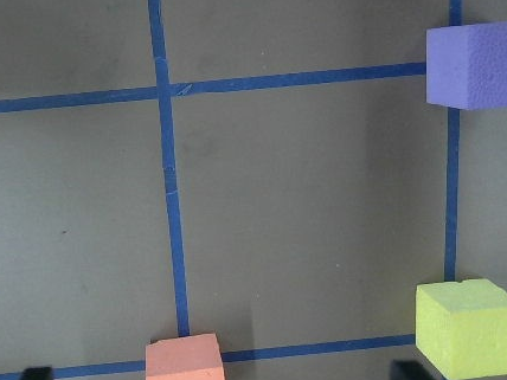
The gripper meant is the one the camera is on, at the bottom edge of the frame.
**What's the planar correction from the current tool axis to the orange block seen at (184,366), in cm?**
It's 0.8 centimeters left and 12.2 centimeters down.

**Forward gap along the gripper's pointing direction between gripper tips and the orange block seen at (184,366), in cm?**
The orange block seen at (184,366): 26.4 centimeters.

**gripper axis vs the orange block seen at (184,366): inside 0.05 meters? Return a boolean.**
False

